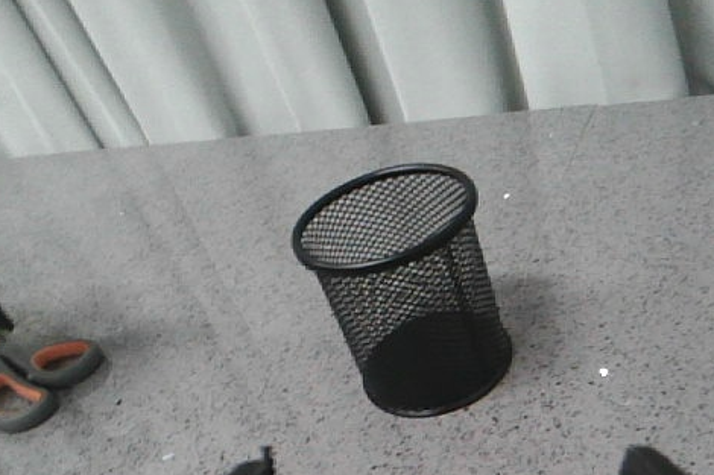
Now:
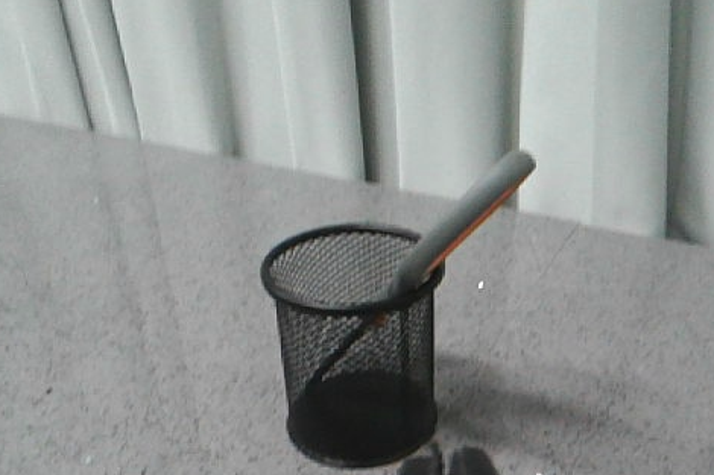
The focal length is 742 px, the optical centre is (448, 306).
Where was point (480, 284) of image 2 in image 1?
[506, 195]
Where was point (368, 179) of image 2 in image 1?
[373, 123]
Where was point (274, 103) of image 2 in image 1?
[262, 71]
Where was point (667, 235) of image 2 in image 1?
[690, 92]
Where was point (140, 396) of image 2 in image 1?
[203, 387]
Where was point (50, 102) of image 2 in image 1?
[56, 131]
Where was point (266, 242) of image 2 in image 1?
[288, 210]
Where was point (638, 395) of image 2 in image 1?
[690, 263]
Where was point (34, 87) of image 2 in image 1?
[37, 121]
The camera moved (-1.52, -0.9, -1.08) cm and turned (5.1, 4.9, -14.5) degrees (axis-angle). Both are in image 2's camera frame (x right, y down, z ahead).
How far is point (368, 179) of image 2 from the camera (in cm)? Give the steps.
Same point in image 1: (373, 123)
Lens distortion: small
Without the rotation = (373, 123) rotated by (-5.1, -4.9, 14.5) degrees = (351, 169)
Disparity in x = 351 - 368 = -17 px
Pixels from centre = 351 - 448 = -97 px
Depth = (focal length · move right - pixels from centre · move ahead) / disparity = (742 · (-1.52) - (-97) · (-1.08)) / (-17) = (-1127.84 - 104.76) / (-17) = -1232.6 / (-17) = 72.5 cm
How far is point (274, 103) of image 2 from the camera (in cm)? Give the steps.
Same point in image 1: (262, 71)
Lens distortion: small
Without the rotation = (262, 71) rotated by (-5.1, -4.9, 14.5) degrees = (256, 91)
Disparity in x = 256 - 274 = -18 px
Pixels from centre = 256 - 448 = -192 px
Depth = (focal length · move right - pixels from centre · move ahead) / disparity = (742 · (-1.52) - (-192) · (-1.08)) / (-18) = (-1127.84 - 207.36) / (-18) = -1335.2 / (-18) = 74.2 cm
